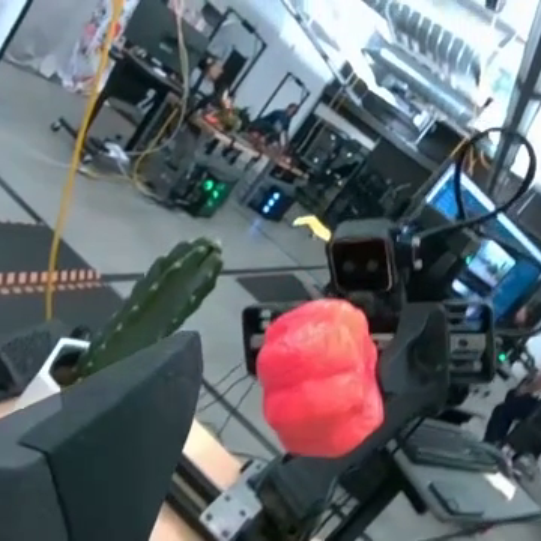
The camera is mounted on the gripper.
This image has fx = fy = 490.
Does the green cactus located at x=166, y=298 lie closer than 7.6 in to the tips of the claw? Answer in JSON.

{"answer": false}

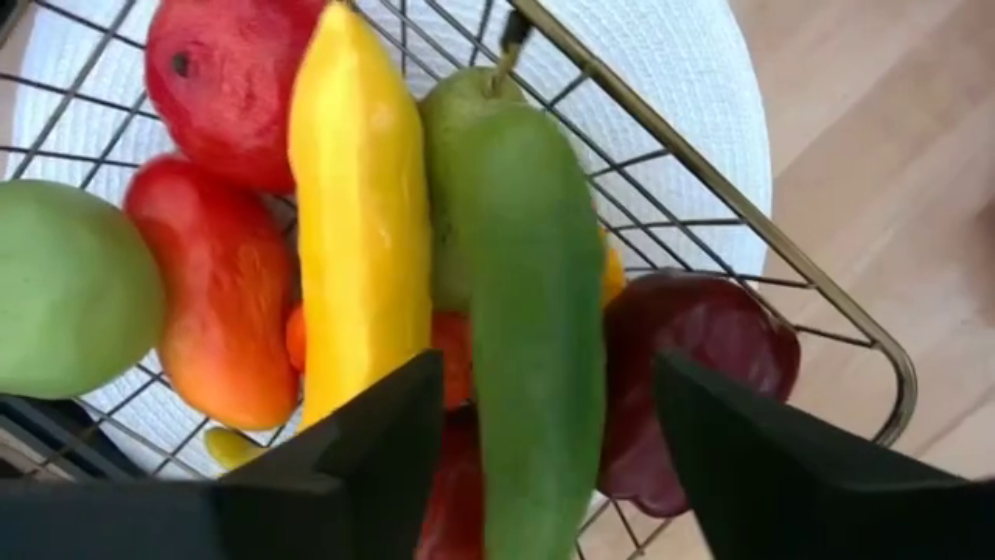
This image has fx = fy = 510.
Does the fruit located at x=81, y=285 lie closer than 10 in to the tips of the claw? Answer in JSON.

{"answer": true}

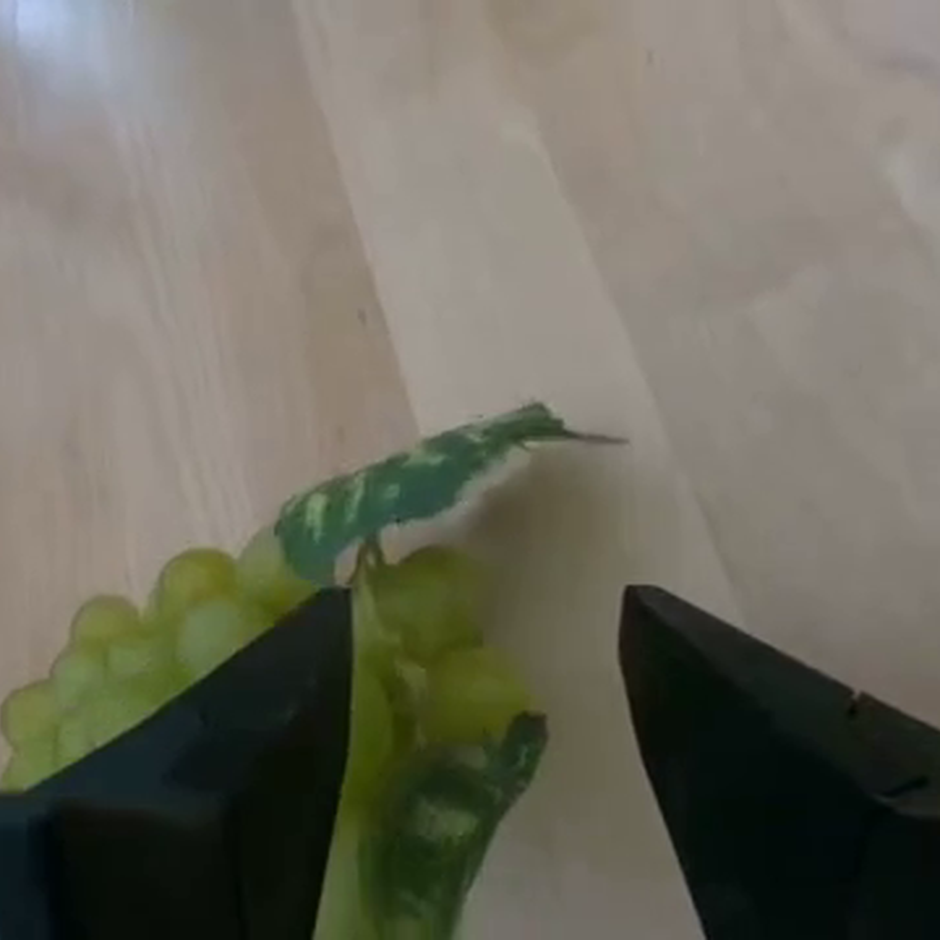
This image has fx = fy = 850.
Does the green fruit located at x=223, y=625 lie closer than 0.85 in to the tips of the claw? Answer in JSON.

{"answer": false}

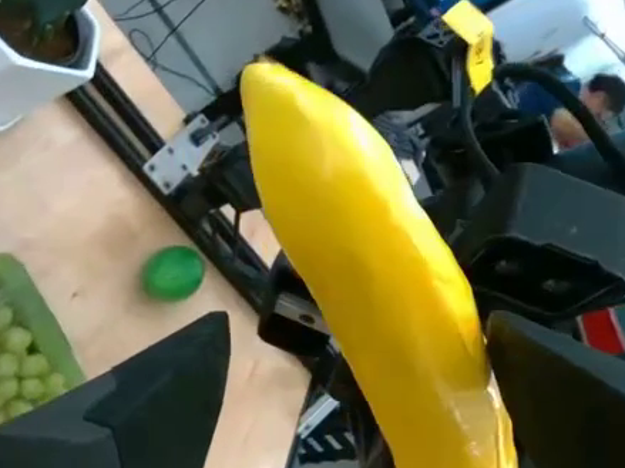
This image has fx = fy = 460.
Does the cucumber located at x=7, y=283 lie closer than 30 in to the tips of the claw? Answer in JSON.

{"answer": true}

